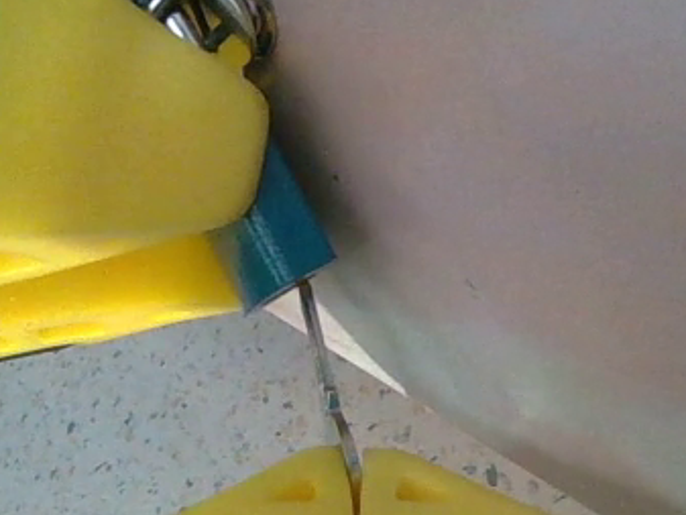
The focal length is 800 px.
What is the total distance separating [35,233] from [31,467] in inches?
9.26

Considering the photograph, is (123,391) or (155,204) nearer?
(155,204)

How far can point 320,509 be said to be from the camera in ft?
0.257

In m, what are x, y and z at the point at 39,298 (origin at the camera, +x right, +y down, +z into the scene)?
(-0.037, 0.005, 0.099)

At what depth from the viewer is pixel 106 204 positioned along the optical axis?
0.076 m

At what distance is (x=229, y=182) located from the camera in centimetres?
8.6

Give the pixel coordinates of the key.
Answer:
[322, 369]

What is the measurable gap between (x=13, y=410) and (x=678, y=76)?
0.958ft

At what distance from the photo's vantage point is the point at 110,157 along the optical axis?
0.076m

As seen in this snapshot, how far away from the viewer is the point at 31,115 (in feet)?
0.232

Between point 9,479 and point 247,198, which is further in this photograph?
point 9,479

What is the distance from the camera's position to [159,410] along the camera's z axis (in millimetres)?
262

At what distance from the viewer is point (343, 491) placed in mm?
82

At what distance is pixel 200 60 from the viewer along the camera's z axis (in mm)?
83

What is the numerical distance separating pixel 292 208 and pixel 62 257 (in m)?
0.028

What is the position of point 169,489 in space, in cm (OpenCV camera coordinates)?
(-5.1, 6.9, 24.2)
